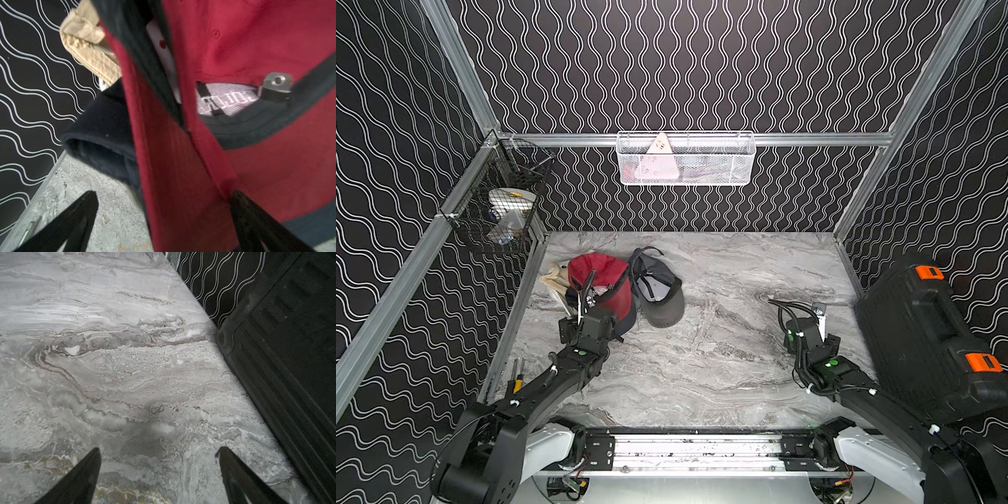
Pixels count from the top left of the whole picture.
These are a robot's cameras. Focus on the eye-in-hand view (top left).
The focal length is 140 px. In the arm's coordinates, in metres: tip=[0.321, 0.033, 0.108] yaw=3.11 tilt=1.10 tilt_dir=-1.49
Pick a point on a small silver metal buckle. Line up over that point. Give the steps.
Small silver metal buckle: at (277, 85)
Where the gripper would land: (180, 210)
Error right in the picture ~ 0.100 m
Error up in the picture ~ 0.077 m
Picture right, in the arm's axes = (cos(yaw), sin(yaw)) = (cos(3.11), sin(3.11)) = (-1.000, 0.032)
Picture up, in the arm's axes = (-sin(yaw), cos(yaw)) = (-0.032, -1.000)
Move = error right * picture right + error up * picture up = 0.100 * (-1.000, 0.032) + 0.077 * (-0.032, -1.000) = (-0.102, -0.074) m
New position = tip + move = (0.321, 0.033) + (-0.102, -0.074) = (0.219, -0.041) m
Distance to move = sqrt((-0.102)**2 + (-0.074)**2) = 0.126 m
Lined up before moving (within 0.02 m)? 0.126 >= 0.02, so no
